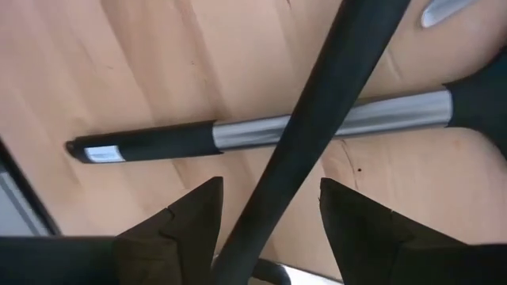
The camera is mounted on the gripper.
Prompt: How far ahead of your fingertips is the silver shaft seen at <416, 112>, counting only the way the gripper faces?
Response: 11 millimetres

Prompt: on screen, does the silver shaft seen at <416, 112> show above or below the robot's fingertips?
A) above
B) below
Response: A

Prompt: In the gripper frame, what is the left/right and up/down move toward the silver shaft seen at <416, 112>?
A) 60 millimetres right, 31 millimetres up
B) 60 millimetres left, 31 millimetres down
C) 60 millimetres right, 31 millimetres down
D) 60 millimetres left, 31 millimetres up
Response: A

